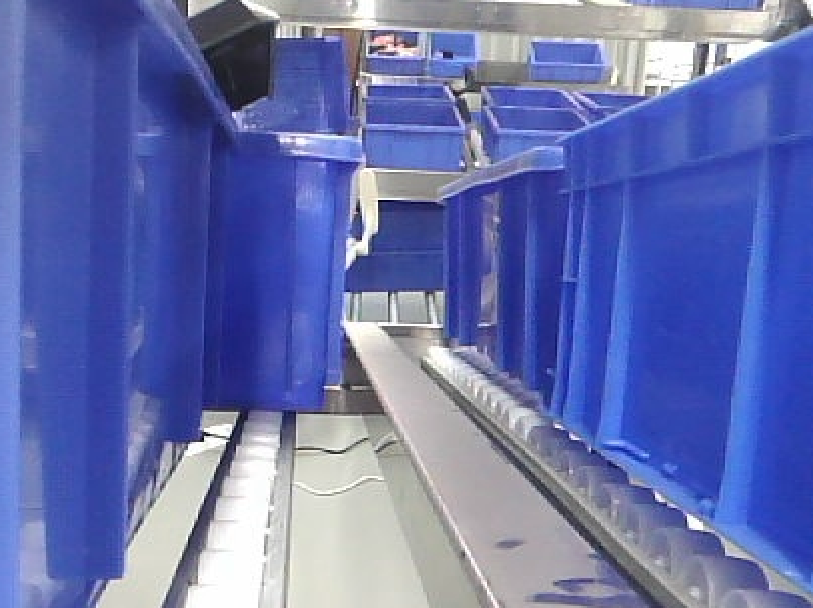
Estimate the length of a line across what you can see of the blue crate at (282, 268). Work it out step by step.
Real size ≈ 17.8 cm
Opposite edges: (276, 409), (288, 135)
Size in the image = √((288 − 276)² + (409 − 135)²) = 274 px
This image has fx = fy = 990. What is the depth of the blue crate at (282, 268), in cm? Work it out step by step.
Distance from the camera = focal length × real size ÷ size in the image = 990 × 17.8 ÷ 274 = 64.3 cm
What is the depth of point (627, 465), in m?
0.47
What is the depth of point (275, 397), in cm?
67.0
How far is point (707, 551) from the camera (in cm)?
37.2
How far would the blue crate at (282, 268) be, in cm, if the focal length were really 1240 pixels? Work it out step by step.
Distance from the camera = focal length × real size ÷ size in the image = 1240 × 17.8 ÷ 274 = 80.6 cm
